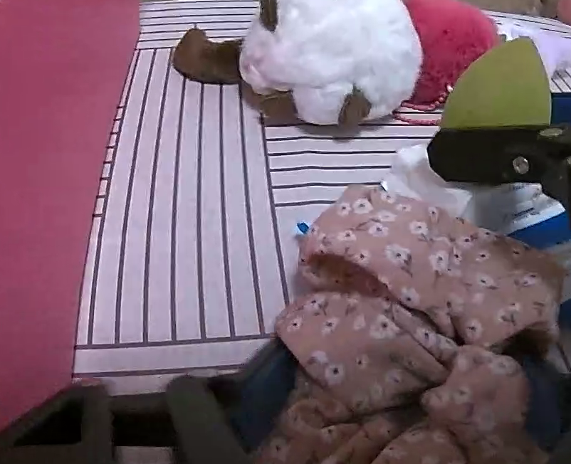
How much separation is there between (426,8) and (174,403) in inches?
8.92

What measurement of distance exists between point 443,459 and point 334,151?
0.521 ft

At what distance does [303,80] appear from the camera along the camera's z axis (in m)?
0.22

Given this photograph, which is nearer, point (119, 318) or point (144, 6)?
point (119, 318)

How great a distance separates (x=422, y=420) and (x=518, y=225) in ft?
0.32

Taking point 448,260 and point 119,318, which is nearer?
point 448,260

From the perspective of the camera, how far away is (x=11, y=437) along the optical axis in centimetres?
7.5

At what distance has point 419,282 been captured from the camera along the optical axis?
0.14 metres

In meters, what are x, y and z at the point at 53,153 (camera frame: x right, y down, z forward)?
(-0.075, -0.024, 0.157)

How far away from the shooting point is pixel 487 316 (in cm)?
13.2

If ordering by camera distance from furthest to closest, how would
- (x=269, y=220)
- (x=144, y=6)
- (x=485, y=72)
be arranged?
(x=144, y=6), (x=269, y=220), (x=485, y=72)

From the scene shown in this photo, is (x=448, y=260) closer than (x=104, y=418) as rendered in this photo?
No

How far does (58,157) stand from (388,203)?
0.351 ft

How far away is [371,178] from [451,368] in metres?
0.12

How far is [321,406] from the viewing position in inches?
5.25

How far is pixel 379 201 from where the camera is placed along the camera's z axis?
0.15 metres

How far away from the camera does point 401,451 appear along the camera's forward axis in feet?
0.39

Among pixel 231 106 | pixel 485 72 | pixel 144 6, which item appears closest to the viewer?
pixel 485 72

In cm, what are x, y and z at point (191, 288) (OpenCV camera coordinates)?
(-3.4, 2.0, 18.9)

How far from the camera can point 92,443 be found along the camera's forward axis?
77 millimetres

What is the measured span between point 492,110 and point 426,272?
0.07m

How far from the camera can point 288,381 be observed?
0.14 m

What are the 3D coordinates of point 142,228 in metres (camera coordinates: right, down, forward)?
(-0.058, -0.001, 0.207)
